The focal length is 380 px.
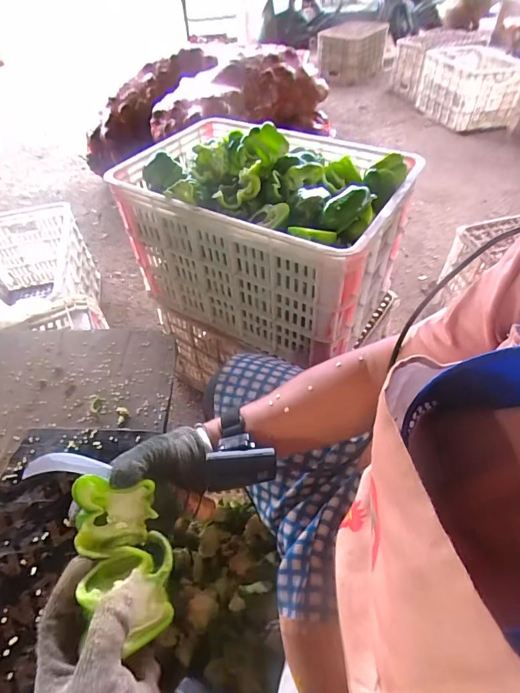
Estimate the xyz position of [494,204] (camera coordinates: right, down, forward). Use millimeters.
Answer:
(1060, -642, 1729)

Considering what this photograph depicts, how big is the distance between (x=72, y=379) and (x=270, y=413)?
424 mm

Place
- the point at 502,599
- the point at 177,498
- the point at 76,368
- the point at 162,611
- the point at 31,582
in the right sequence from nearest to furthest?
the point at 502,599 → the point at 162,611 → the point at 177,498 → the point at 31,582 → the point at 76,368

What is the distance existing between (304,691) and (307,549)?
11.4 cm

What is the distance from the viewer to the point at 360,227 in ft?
1.964

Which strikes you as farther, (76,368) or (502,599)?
(76,368)

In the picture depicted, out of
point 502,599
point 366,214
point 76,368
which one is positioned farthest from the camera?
point 76,368

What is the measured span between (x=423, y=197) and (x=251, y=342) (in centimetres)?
128.1

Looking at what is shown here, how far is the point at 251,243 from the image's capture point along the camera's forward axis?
1.975 feet

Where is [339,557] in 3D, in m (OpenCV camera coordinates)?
(0.061, 0.162, 0.293)

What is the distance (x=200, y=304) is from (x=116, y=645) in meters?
0.618

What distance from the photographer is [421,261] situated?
1.417m

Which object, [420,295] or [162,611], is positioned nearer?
[162,611]

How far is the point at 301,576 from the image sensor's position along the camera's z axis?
396 mm

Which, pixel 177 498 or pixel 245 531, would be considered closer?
pixel 177 498

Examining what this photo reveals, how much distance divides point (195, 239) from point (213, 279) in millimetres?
83

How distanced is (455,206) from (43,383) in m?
1.740

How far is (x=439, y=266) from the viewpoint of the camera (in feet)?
4.554

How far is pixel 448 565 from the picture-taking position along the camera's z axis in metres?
0.145

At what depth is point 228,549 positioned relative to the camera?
0.596m

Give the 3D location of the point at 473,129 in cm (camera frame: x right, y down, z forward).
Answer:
(119.0, -121.2, 212.9)

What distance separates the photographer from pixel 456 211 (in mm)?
1656

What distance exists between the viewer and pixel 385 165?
64.8cm
